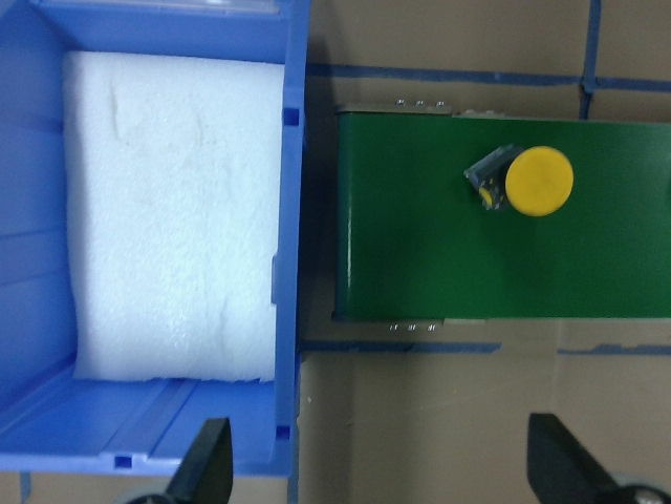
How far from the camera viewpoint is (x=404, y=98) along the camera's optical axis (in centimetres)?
39.8

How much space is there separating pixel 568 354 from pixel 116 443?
370 millimetres

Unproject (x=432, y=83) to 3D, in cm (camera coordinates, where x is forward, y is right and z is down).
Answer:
(39.7, 7.6, -13.7)

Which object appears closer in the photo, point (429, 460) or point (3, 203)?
point (3, 203)

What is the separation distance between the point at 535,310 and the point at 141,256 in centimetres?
30.6

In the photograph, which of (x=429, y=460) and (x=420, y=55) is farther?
(x=429, y=460)

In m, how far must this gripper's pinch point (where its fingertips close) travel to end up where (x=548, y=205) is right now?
0.214

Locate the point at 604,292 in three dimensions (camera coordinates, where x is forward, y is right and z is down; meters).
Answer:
(0.358, 0.195, 0.031)

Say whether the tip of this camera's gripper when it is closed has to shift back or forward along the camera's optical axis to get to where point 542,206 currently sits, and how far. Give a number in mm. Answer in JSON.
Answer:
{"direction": "forward", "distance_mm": 152}

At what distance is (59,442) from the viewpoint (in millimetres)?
292

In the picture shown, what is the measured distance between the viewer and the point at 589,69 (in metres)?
0.400

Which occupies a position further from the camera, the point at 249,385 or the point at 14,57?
the point at 249,385

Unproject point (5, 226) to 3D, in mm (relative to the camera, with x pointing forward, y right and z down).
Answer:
(304, -211, -16)

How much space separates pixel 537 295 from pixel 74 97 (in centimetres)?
37.8

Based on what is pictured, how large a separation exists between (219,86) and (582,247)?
0.298 metres

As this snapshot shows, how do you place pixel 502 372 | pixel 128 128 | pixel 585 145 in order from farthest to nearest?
pixel 502 372 > pixel 128 128 > pixel 585 145

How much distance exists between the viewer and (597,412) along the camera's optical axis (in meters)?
0.445

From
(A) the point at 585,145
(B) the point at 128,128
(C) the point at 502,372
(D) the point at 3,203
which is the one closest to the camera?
(D) the point at 3,203

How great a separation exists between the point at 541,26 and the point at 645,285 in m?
0.219

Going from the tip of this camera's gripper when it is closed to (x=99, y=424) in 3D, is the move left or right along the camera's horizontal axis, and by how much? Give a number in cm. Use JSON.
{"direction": "left", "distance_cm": 16.8}

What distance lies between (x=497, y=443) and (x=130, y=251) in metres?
0.362

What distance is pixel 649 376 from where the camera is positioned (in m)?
0.443

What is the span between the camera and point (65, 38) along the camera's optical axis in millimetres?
356

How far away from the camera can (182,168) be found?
15.00 inches

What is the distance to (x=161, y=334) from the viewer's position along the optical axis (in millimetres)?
392

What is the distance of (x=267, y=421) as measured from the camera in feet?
1.077

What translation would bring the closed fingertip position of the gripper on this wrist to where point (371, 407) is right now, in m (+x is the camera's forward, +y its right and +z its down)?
(0.274, 0.016, 0.082)
